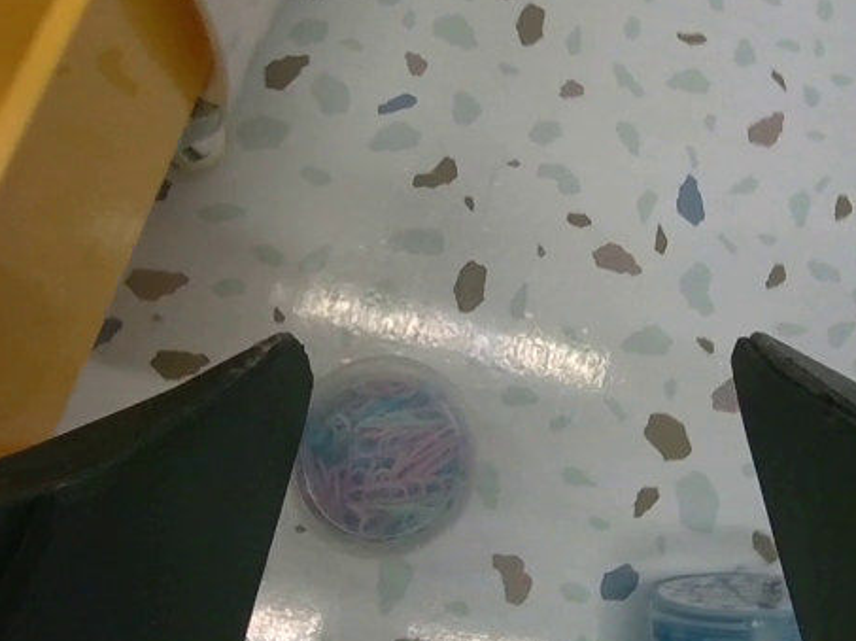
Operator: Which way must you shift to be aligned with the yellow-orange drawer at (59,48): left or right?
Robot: left
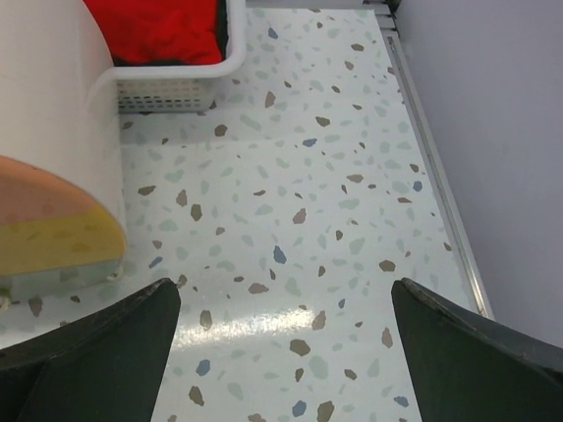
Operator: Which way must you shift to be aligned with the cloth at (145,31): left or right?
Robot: left
